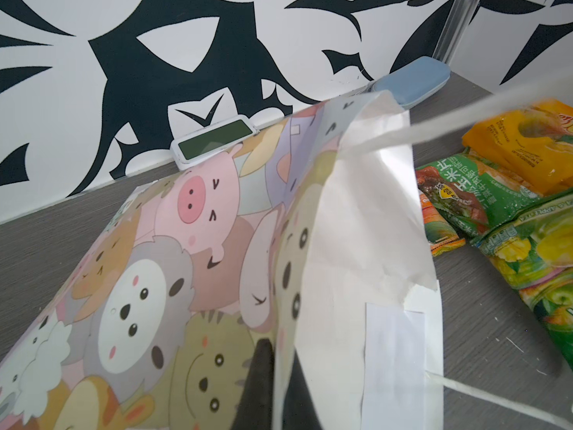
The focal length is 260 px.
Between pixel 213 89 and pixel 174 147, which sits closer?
pixel 174 147

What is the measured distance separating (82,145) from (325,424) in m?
0.469

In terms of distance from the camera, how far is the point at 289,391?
0.070 meters

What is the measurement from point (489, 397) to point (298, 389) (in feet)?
0.959

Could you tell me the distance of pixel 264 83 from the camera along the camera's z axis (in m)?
0.468

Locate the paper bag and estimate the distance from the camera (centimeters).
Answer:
(140, 291), 14.7 centimeters

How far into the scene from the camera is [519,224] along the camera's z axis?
0.306 meters

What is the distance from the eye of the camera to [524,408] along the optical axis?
0.258m

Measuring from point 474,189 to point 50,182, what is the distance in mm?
629

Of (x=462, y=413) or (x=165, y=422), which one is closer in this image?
(x=165, y=422)

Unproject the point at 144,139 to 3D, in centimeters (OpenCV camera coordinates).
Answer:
(-23.9, -11.9, 42.1)

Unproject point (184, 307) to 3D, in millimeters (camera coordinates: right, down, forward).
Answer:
(-52, 44, 131)

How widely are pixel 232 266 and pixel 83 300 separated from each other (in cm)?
11.3

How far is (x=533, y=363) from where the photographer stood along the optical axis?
0.920 feet

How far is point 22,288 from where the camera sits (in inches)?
12.07

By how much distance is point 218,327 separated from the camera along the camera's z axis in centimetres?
11.8

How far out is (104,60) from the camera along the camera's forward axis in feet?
1.072

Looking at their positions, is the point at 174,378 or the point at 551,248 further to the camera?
the point at 551,248
